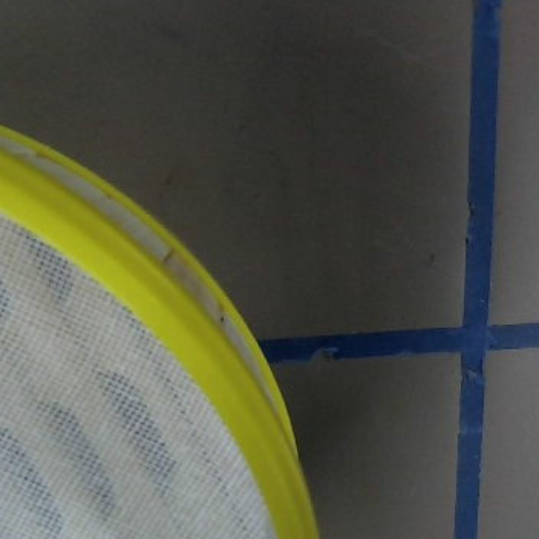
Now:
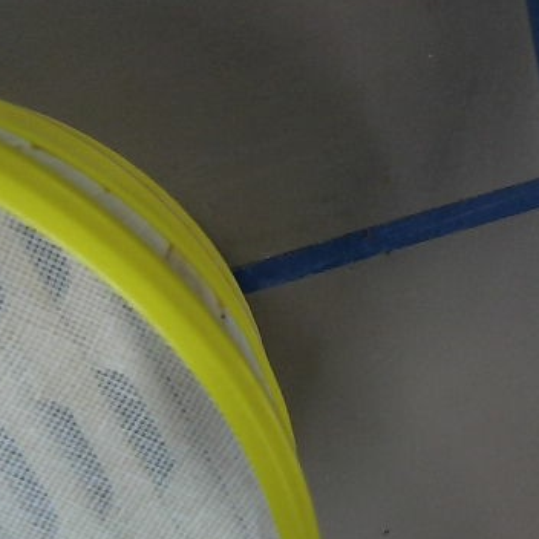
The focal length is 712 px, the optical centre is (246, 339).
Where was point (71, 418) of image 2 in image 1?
moved
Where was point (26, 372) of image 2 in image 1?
moved
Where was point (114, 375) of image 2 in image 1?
moved
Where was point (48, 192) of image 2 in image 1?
moved
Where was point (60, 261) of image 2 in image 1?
moved
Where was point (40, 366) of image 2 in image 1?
moved
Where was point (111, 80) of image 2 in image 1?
out of view
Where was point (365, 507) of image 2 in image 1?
out of view
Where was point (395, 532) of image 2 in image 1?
out of view
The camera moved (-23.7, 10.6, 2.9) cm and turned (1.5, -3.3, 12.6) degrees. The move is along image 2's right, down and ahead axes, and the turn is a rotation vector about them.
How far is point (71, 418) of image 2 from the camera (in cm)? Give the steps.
Same point in image 1: it moved, so can't triangulate
Depth ≈ 15.0 cm
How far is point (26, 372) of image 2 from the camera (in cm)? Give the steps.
Same point in image 1: it moved, so can't triangulate
Depth ≈ 14.7 cm
